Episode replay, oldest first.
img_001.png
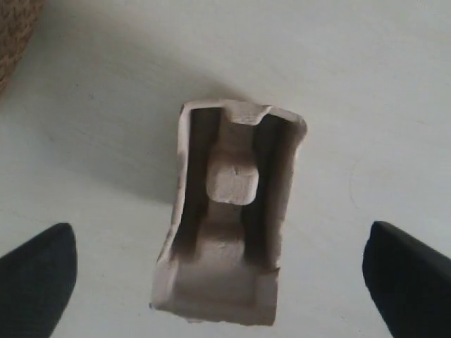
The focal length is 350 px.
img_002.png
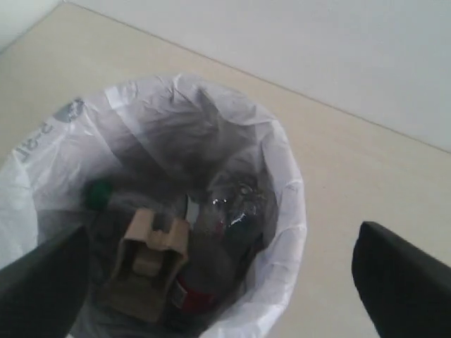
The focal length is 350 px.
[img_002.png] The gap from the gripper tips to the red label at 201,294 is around 254 mm.
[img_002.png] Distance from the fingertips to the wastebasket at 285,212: 129 mm.
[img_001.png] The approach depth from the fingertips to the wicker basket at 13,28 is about 76 mm.
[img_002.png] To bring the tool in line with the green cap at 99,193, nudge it left.
